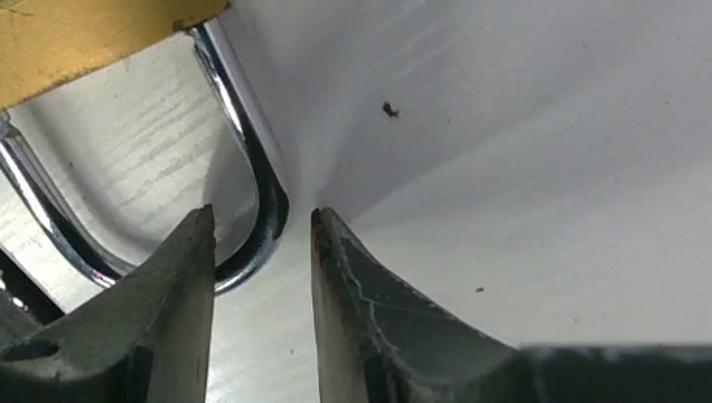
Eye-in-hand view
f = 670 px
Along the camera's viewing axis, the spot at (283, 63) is 0.134 meters out.
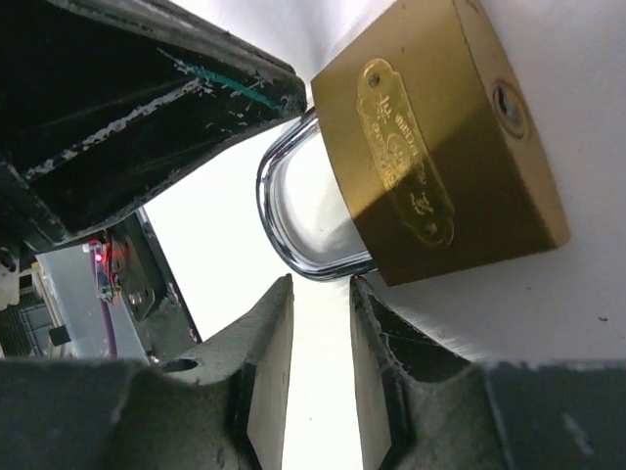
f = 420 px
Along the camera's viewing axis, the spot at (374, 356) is 0.081 meters out.
